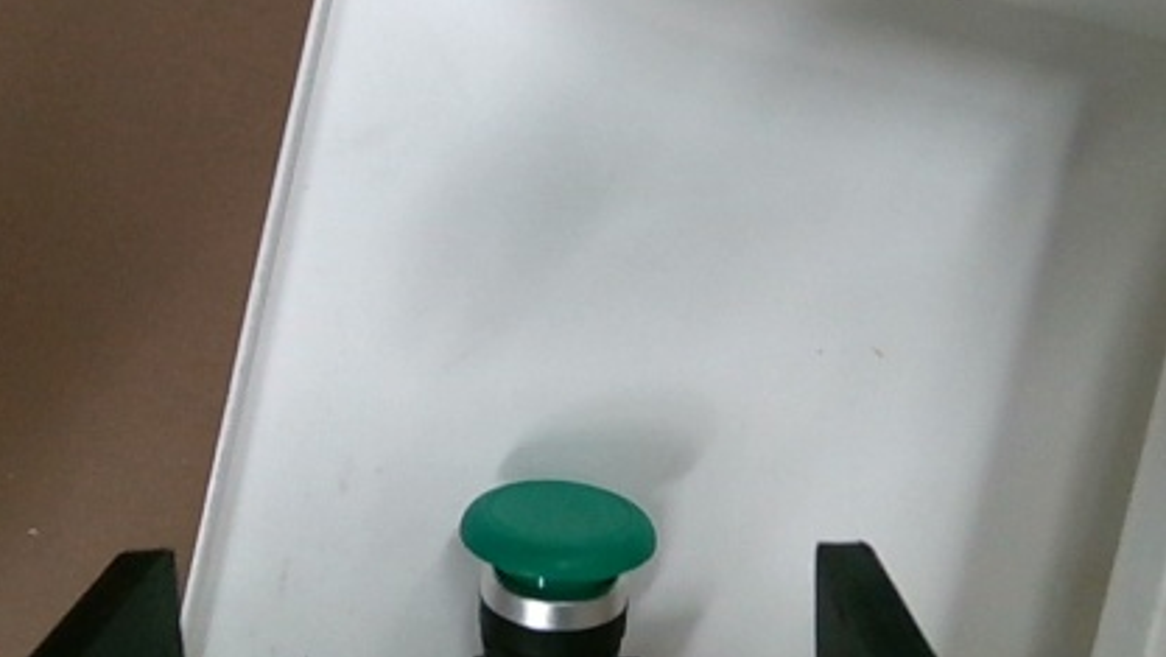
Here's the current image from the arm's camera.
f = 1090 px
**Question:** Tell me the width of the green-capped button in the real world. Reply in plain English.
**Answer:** Close to 3.7 centimeters.

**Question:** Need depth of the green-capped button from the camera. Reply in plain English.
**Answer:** 20.2 centimeters.

